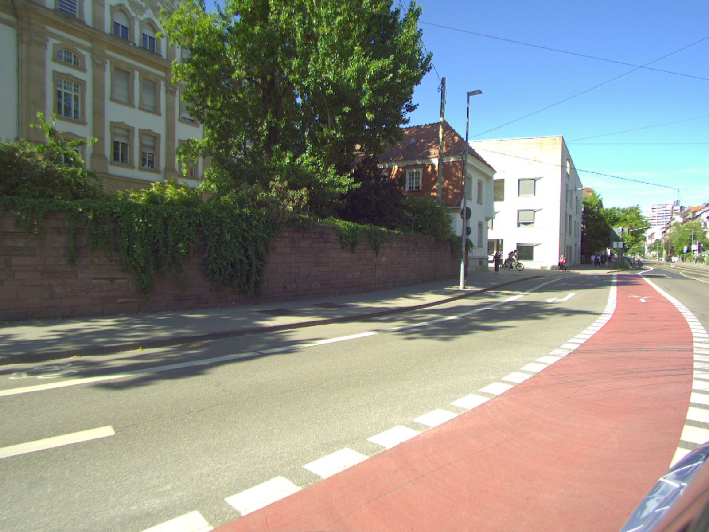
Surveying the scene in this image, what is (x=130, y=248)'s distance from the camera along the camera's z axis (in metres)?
9.79

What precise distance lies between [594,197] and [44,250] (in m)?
83.6

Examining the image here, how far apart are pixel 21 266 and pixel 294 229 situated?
7.12m

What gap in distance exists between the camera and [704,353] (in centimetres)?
762

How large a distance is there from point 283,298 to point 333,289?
7.87 ft

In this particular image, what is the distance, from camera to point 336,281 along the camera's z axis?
15.3m

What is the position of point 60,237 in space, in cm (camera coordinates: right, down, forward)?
(-633, -59, 900)

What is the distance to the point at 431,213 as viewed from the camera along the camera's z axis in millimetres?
23522

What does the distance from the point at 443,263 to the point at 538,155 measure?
3013 cm

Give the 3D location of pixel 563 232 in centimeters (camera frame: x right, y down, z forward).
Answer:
(2183, -341, 4802)

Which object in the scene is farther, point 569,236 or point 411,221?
point 569,236

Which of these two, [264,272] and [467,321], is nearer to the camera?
[467,321]

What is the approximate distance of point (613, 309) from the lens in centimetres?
1354

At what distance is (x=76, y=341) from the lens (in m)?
7.14

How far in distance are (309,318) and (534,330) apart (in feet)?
16.2

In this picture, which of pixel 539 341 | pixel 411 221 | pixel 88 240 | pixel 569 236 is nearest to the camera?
pixel 539 341

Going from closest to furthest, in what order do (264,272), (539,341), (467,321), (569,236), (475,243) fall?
(539,341) < (467,321) < (264,272) < (475,243) < (569,236)

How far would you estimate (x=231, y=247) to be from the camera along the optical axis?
450 inches

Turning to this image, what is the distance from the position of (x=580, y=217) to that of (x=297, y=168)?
197 feet

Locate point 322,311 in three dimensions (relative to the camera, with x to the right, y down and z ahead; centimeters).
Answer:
(-86, 115, 1152)

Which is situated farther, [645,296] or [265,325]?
[645,296]

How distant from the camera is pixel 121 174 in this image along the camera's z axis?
30.4 m

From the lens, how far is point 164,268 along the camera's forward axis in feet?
33.8
